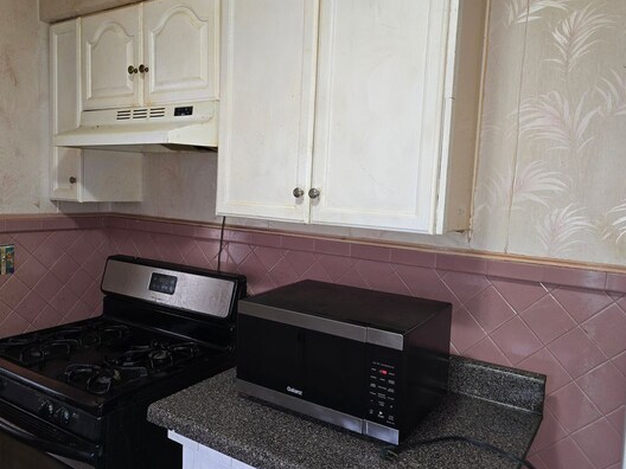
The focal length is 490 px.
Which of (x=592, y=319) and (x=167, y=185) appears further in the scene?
(x=167, y=185)

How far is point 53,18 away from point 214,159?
839 mm

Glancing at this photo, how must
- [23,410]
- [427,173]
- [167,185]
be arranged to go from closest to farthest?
1. [427,173]
2. [23,410]
3. [167,185]

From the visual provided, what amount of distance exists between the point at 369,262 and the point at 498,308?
0.40 m

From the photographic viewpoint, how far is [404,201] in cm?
120

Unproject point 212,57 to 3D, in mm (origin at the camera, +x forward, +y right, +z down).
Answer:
(1476, -306, -541)

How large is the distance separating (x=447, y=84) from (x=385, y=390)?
714mm

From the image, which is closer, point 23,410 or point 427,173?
point 427,173

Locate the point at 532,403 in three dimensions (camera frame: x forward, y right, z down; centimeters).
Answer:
(131, 58, 44)

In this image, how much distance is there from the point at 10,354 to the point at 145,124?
893mm

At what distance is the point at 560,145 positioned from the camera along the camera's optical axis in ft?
4.17

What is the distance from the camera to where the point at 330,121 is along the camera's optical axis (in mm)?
1286

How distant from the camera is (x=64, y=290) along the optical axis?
212 cm

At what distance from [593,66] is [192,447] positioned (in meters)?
1.37

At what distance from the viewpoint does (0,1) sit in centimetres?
180

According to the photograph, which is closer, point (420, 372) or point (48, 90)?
point (420, 372)

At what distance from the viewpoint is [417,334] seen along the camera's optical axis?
44.9 inches

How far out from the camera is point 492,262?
1.35 meters

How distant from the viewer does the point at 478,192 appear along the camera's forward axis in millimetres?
1376

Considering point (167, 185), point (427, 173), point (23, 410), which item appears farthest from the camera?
point (167, 185)

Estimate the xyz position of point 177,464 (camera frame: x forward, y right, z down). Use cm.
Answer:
(150, -41, 70)

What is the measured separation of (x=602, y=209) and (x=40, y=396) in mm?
1601

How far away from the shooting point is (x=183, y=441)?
1217 millimetres
